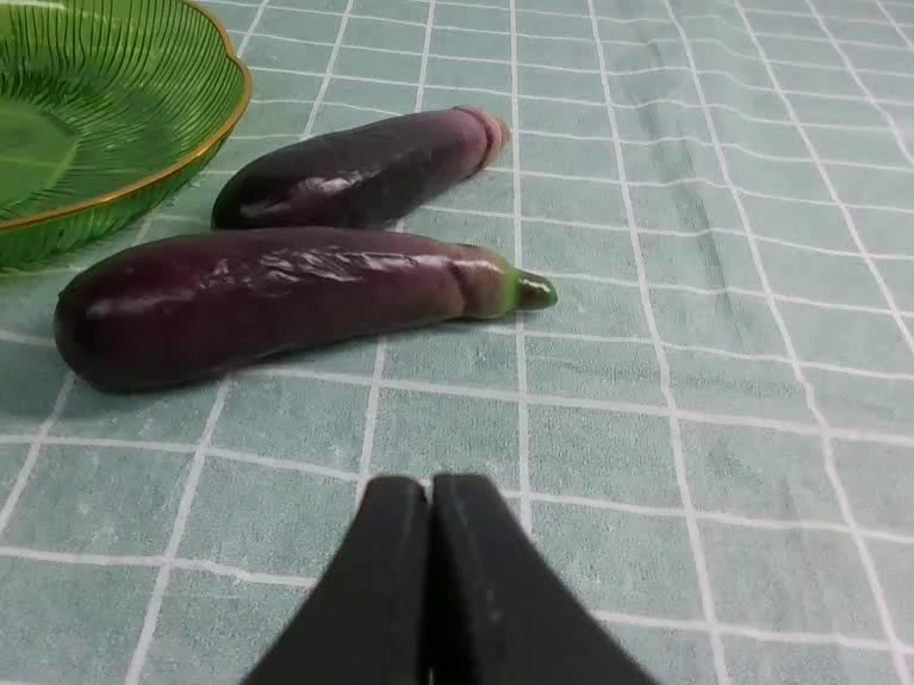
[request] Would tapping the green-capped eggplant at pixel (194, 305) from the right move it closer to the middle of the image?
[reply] no
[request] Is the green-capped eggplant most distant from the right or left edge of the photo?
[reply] right
